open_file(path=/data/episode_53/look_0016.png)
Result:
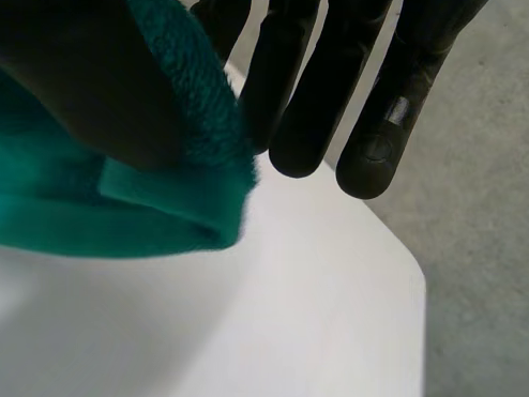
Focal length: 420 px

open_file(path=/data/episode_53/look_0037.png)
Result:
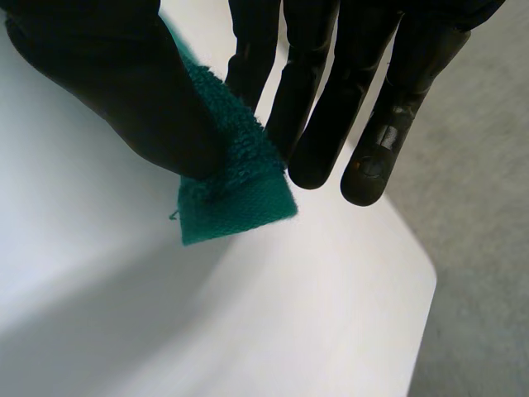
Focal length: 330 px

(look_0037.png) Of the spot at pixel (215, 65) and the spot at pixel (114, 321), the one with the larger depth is the spot at pixel (215, 65).
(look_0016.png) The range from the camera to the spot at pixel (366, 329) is 45.6 cm.
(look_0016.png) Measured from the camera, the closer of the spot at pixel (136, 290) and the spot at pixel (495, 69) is the spot at pixel (136, 290).
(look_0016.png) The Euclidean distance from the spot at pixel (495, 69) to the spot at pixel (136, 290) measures 52.4 cm.
